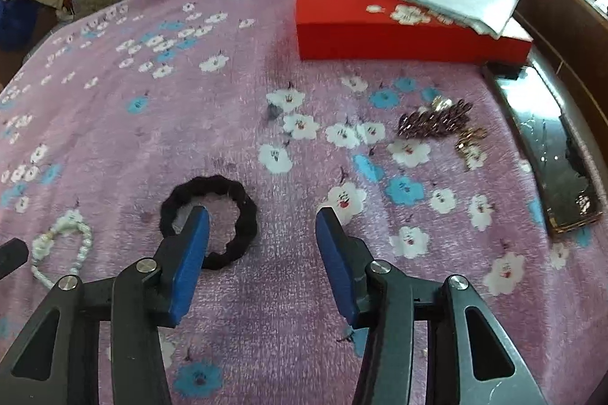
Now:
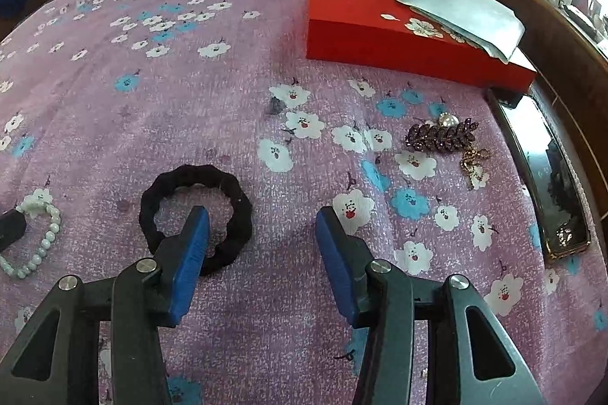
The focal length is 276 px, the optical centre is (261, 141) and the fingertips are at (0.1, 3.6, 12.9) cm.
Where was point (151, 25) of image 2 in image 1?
[154, 46]
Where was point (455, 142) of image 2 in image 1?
[448, 126]
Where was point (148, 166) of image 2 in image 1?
[165, 179]
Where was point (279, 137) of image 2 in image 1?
[278, 141]
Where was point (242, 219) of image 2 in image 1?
[248, 218]
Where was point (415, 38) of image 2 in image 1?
[401, 27]
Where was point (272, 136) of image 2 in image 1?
[271, 141]
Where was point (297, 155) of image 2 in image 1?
[295, 156]
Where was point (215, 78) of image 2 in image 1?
[216, 92]
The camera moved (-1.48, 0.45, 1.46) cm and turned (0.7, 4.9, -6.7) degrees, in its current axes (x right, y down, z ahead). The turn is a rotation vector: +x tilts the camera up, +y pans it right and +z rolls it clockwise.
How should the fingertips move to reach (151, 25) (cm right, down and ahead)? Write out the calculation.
Same point in image 1: (154, 46)
Lens distortion: too large to triangulate
Depth: about 26.8 cm
Right of the camera: about -12.2 cm
Down from the camera: about -12.8 cm
From the fingertips = (right, down, depth) - fingertips = (-12.2, -12.8, 26.8) - (0.1, 3.6, 12.9) = (-12.3, -16.4, 13.9) cm
Would the fingertips close on that exact spot? no
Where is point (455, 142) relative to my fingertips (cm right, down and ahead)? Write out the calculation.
Same point in image 1: (448, 126)
Lens distortion: too large to triangulate
Depth: about 14.6 cm
Right of the camera: about 12.5 cm
Down from the camera: about 0.1 cm
From the fingertips = (right, down, depth) - fingertips = (12.5, 0.1, 14.6) - (0.1, 3.6, 12.9) = (12.4, -3.5, 1.7) cm
Would the fingertips close on that exact spot? no
